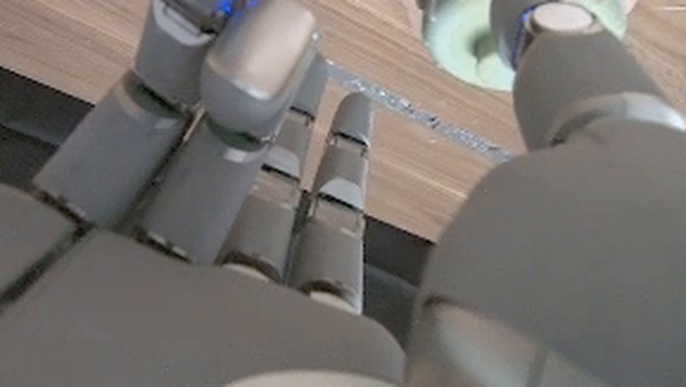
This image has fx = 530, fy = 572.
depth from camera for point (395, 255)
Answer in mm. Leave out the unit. 703
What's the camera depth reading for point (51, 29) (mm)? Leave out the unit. 384
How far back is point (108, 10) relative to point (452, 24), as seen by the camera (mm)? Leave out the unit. 166
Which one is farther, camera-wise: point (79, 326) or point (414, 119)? point (414, 119)
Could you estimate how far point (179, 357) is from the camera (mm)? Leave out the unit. 62
